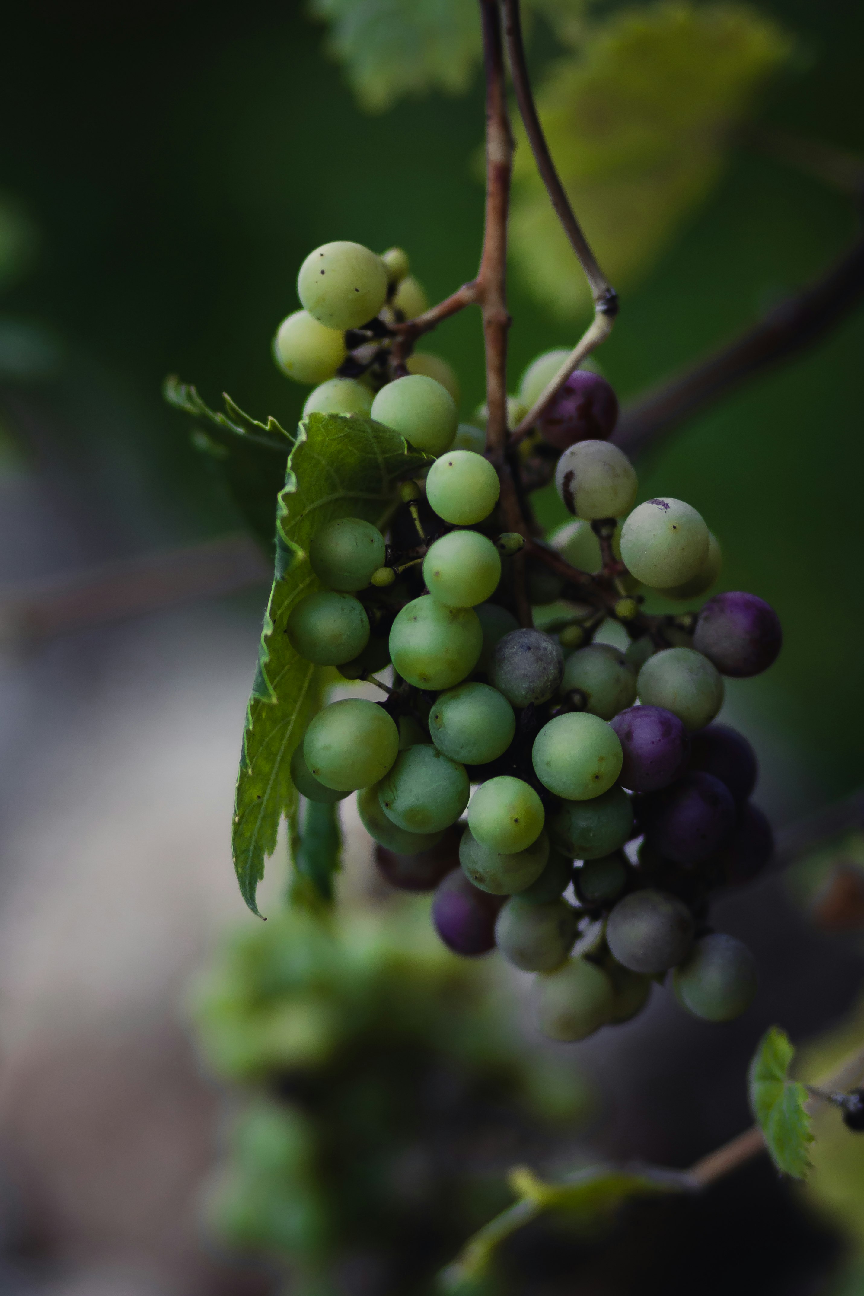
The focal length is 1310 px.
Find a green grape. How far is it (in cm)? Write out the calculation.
Pixel: (434, 643)
Endpoints: (390, 646), (482, 642)
Size in pixels = √((482 - 390)² + (646 - 642)²) = 92 px
Real size ≈ 1.3 cm
Depth = focal length × real size / size in pixels = 1310 × 1.3 / 92 = 18.5 cm
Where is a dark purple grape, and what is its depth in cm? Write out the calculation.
Pixel: (688, 818)
Endpoints: (648, 841), (731, 794)
Size in pixels = √((731 - 648)² + (841 - 794)²) = 95 px
Real size ≈ 1.5 cm
Depth = focal length × real size / size in pixels = 1310 × 1.5 / 95 = 20.7 cm
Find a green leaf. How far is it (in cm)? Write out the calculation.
Pixel: (284, 678)
Endpoints: (245, 899), (354, 418)
Size in pixels = √((354 - 245)² + (899 - 418)²) = 493 px
Real size ≈ 7.2 cm
Depth = focal length × real size / size in pixels = 1310 × 7.2 / 493 = 19.1 cm
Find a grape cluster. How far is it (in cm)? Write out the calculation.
Pixel: (529, 697)
Endpoints: (341, 244), (697, 1015)
Size in pixels = √((697 - 341)² + (1015 - 244)²) = 849 px
Real size ≈ 13.1 cm
Depth = focal length × real size / size in pixels = 1310 × 13.1 / 849 = 20.2 cm
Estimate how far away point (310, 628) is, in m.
0.188
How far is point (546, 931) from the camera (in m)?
0.210
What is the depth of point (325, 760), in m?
0.187
